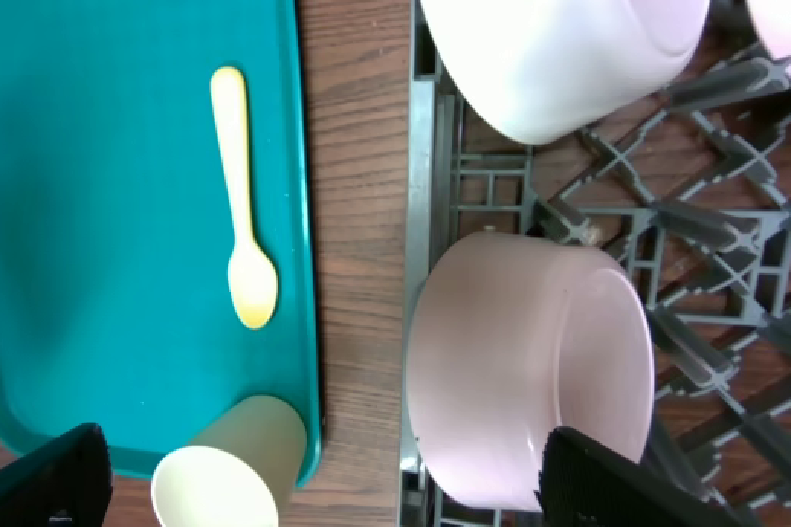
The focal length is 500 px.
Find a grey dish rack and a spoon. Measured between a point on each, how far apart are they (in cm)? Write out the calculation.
Grey dish rack: pixel (736, 243), depth ≈ 16.6 cm
Spoon: pixel (252, 274), depth ≈ 31.3 cm
Difference in the image plane ≈ 18.5 cm
Depth difference = 31.3 - 16.6 = 14.7 cm
Straight-line distance = √(difference in the image plane² + depth difference²) = √(18.5² + 14.7²) = 23.6 cm
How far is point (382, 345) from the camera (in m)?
0.312
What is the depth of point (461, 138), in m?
0.256
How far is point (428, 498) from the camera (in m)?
0.252
